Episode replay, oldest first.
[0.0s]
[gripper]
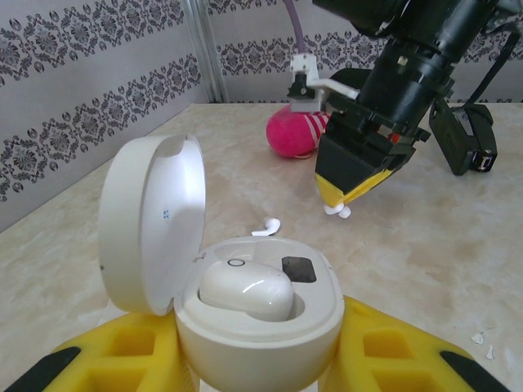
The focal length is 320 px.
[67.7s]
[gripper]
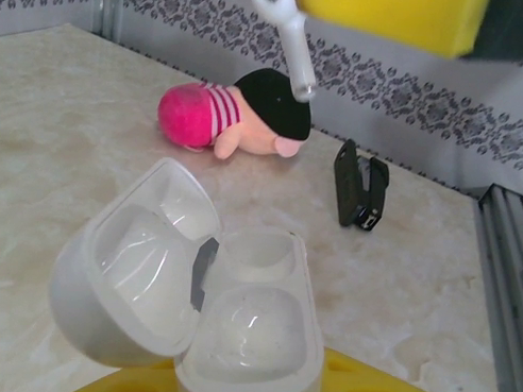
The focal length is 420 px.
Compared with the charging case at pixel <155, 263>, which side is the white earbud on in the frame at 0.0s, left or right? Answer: right
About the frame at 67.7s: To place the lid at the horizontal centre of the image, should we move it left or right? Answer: right
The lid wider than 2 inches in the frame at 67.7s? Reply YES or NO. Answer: NO
